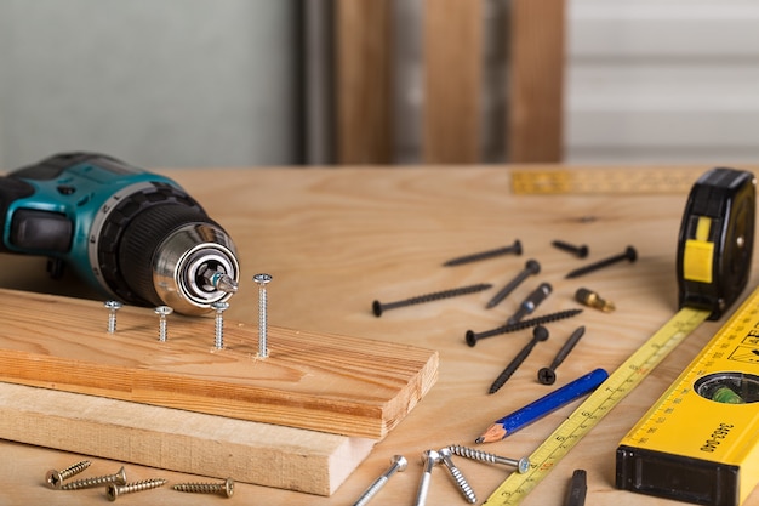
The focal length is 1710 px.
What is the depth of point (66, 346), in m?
0.954
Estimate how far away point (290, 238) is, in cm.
126.4
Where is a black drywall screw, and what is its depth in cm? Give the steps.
Position in the image: (428, 297)
Edges: (372, 310), (491, 285)
Span in the image = √((491 - 372)² + (310 - 285)²) = 122 px
True span ≈ 7.8 cm
Depth = focal length · true span / span in the image = 1710 · 7.8 / 122 = 109.3 cm
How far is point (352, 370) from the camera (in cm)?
91.7
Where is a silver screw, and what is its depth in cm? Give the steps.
Position in the image: (262, 313)
Edges: (262, 274), (262, 357)
Span in the image = 357 - 274 = 83 px
True span ≈ 4.4 cm
Depth = focal length · true span / span in the image = 1710 · 4.4 / 83 = 90.7 cm
